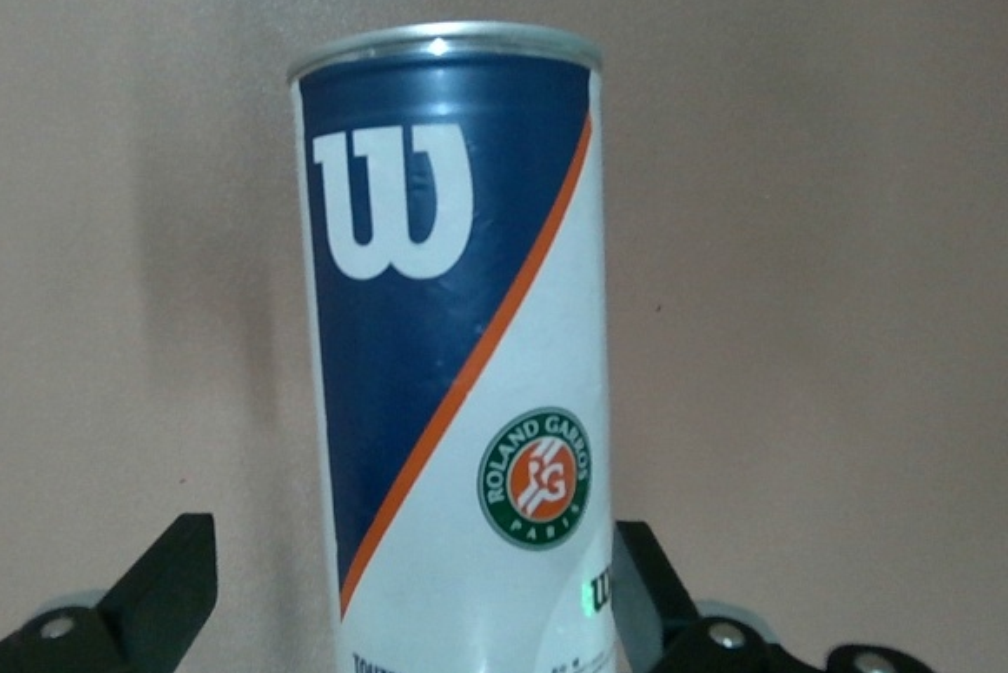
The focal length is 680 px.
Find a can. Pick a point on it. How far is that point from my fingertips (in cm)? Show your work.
Where the fingertips would meet: pixel (415, 558), depth: about 16.4 cm
Can: pixel (449, 152), depth: about 13.2 cm
Forward = object depth - fingertip depth = 13.2 - 16.4 = -3.2 cm
Right of the fingertips: about 0.9 cm
Down from the fingertips: about -9.2 cm
Total distance = sqrt(forward^2 + right^2 + down^2) = sqrt((-3.2)^2 + 0.9^2 + (-9.2)^2) = 9.8 cm
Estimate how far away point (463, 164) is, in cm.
13.2
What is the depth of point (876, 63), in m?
0.221
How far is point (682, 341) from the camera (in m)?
0.221
